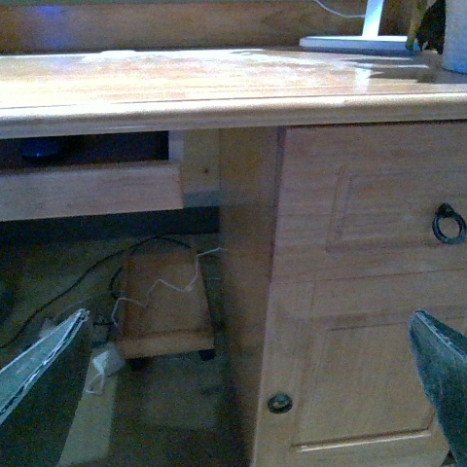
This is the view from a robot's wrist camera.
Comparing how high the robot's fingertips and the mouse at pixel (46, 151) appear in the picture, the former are lower.
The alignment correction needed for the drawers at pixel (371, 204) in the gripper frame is 16.5 cm to the right and 11.4 cm down.
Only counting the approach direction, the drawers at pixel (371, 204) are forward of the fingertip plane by 31.7 cm.
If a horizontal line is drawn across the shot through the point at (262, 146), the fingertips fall below it.
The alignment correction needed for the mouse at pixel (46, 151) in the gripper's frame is 17.4 cm to the left and 4.5 cm down.
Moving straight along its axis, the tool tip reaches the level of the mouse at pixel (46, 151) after 29.1 cm.
